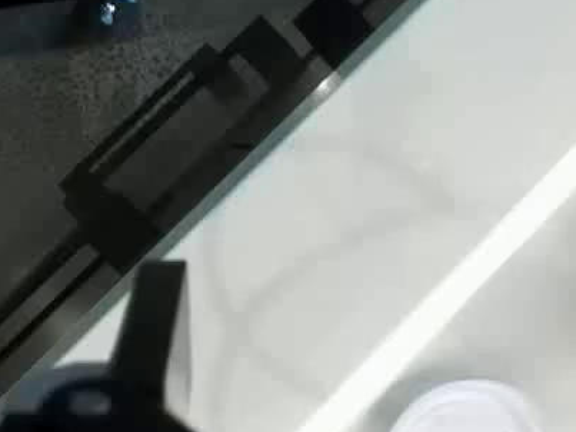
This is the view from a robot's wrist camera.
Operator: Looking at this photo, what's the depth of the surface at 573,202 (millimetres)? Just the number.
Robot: 527
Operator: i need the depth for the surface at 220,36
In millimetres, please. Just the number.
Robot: 1350
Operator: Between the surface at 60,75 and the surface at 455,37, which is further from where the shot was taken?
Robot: surface at 60,75
